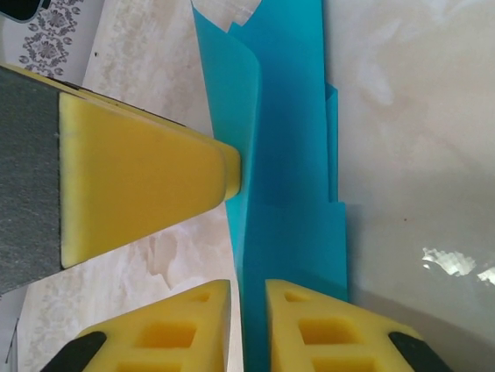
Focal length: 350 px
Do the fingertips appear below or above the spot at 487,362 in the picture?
In the picture, the fingertips are above the spot at 487,362.

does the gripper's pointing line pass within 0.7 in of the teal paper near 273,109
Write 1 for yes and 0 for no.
0

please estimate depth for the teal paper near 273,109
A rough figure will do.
It's 5 in away.

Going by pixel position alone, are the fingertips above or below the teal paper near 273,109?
In the photo, the fingertips are below the teal paper near 273,109.

